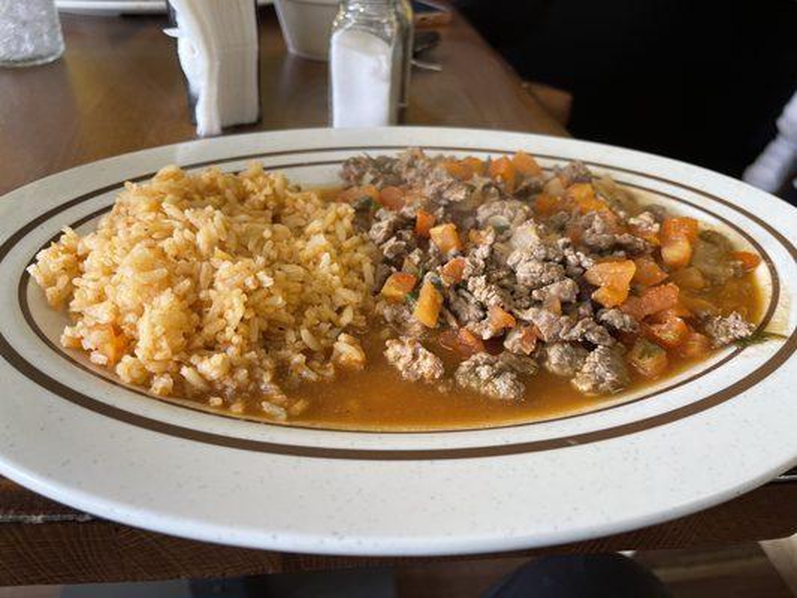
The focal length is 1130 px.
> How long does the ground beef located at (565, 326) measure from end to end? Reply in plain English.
I'd guess 0.037m.
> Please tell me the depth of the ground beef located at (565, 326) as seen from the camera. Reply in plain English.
The camera is 0.412m from the ground beef located at (565, 326).
